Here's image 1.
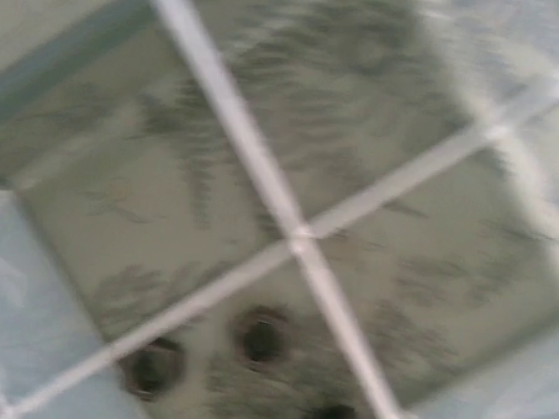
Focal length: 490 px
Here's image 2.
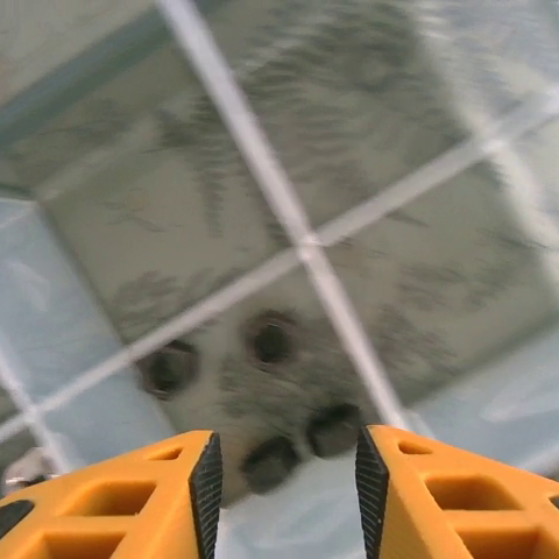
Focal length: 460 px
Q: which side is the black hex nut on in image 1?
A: Left.
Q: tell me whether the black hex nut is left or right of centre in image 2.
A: Left.
